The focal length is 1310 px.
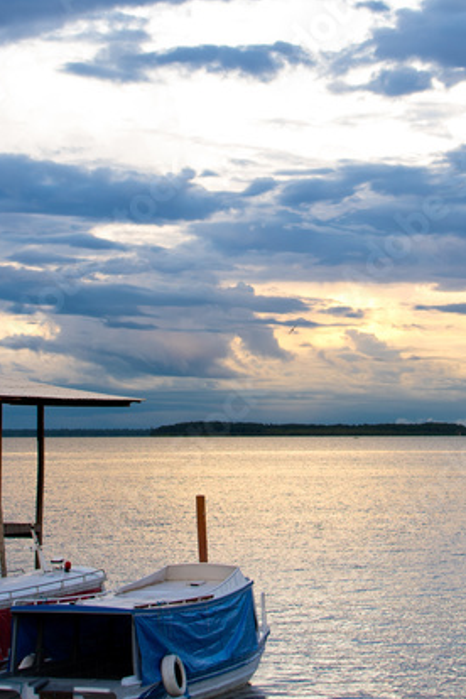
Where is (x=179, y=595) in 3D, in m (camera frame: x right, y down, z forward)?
(-1.27, 5.87, 31.78)

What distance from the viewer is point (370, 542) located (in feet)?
241

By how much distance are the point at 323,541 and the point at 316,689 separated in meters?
41.9

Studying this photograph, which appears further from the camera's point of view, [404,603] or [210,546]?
[210,546]

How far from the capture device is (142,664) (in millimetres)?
28189

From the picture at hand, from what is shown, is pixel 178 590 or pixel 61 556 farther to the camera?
pixel 61 556

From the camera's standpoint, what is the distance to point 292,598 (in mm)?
49719

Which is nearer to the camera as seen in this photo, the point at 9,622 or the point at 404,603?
the point at 9,622

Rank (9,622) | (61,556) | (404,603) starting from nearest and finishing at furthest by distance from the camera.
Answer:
(9,622), (404,603), (61,556)

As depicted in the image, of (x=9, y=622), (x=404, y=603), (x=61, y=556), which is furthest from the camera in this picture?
(x=61, y=556)

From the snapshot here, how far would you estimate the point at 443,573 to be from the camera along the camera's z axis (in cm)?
5858

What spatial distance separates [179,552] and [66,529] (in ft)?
50.0

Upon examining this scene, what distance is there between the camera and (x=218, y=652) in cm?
3144

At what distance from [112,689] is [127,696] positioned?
1.62ft

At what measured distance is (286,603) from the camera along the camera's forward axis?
4831cm

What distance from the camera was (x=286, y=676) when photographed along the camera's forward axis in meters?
34.7

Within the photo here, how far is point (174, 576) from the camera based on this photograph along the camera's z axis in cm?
3622

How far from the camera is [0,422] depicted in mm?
38173

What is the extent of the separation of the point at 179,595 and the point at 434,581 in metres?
25.7

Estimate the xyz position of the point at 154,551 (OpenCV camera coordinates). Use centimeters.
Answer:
(-399, 1026, 6742)

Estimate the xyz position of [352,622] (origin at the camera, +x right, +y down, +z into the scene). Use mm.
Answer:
(3912, 8950, 43671)

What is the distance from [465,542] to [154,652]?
4795 centimetres

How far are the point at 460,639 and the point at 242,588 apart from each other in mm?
10285
